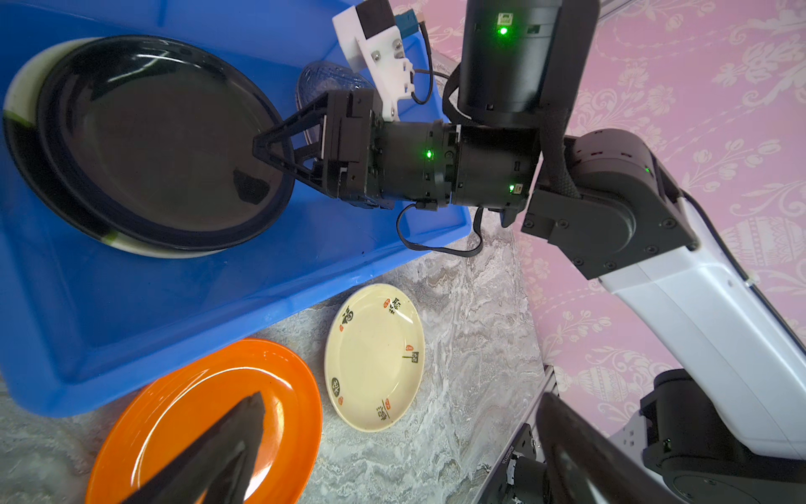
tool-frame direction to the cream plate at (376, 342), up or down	down
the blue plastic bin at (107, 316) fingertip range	21.5 cm
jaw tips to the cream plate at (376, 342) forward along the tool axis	20.1 cm
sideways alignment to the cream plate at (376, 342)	2.6 cm left
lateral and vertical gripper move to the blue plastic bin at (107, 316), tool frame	19.2 cm left / 3.4 cm down
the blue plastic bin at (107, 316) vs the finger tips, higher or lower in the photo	higher
